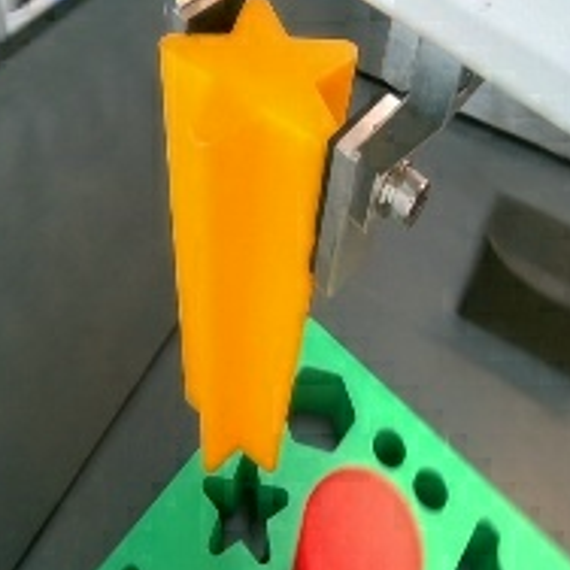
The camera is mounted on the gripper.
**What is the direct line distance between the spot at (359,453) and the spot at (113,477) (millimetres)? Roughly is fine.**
186

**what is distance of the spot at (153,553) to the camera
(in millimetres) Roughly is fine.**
282

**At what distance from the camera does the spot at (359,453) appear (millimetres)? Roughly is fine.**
326

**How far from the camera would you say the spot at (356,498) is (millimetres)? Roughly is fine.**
206

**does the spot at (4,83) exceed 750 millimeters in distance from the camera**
No

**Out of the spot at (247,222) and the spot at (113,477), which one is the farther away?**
spot at (113,477)

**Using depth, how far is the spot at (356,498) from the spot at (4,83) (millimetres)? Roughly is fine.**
322

